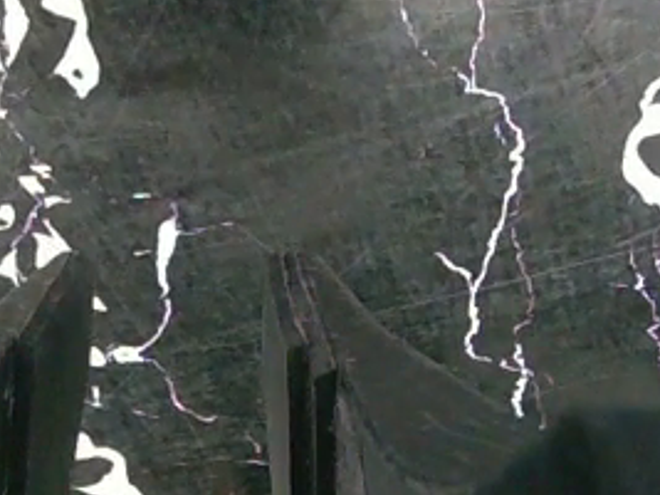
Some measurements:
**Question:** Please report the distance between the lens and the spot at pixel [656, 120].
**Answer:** 188 mm

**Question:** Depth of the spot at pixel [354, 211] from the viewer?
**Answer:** 196 mm

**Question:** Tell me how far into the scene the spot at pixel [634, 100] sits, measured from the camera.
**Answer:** 185 mm

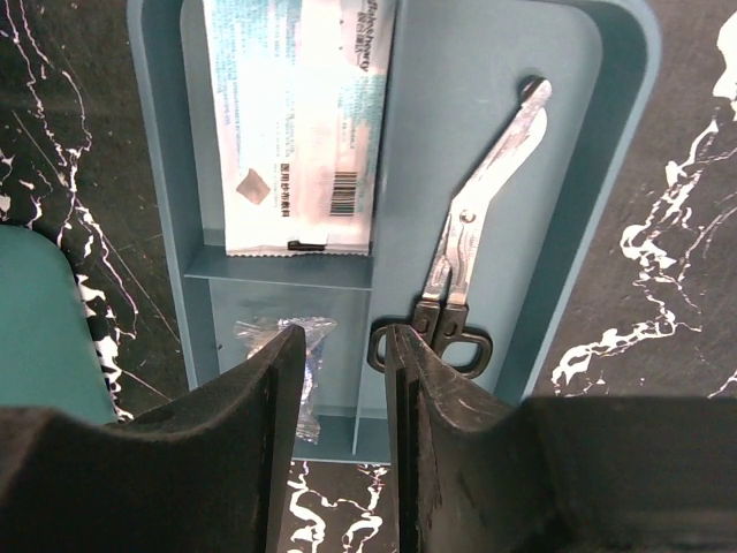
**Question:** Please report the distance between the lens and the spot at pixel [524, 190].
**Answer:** 184 mm

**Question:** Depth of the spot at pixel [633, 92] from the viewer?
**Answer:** 139 mm

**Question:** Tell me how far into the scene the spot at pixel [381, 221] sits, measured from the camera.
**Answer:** 186 mm

